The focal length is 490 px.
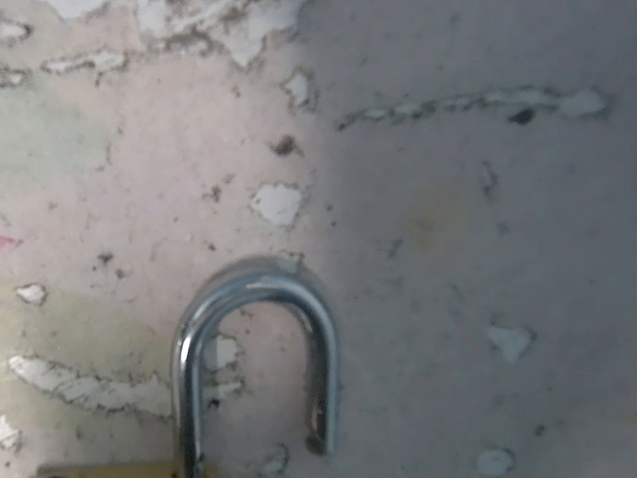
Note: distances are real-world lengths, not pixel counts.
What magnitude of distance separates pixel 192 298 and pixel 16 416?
3.7 cm

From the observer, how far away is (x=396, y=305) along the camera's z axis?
9.2cm

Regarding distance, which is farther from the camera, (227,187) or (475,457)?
(475,457)

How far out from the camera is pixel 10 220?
68 millimetres

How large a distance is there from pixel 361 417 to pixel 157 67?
67 millimetres

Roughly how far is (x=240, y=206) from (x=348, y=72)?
2.5cm

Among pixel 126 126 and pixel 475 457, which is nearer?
pixel 126 126

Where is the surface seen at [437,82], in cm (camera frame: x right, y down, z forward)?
(1.6, -2.2, 8.7)

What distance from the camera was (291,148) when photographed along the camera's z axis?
81mm

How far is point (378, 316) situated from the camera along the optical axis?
91 mm

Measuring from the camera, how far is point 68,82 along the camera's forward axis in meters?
0.068

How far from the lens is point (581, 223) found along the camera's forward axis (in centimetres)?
10.0

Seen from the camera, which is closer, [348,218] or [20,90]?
[20,90]

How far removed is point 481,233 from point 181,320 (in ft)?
0.170

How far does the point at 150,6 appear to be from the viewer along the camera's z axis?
0.070 metres

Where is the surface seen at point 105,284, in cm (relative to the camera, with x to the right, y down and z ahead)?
(-3.5, 0.7, 7.4)

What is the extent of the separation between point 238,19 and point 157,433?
0.065m

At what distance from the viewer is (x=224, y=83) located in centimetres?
7.6

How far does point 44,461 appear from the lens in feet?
0.248

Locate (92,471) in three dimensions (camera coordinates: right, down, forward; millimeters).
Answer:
(-40, 40, 78)

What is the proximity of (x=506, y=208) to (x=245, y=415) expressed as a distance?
54 mm
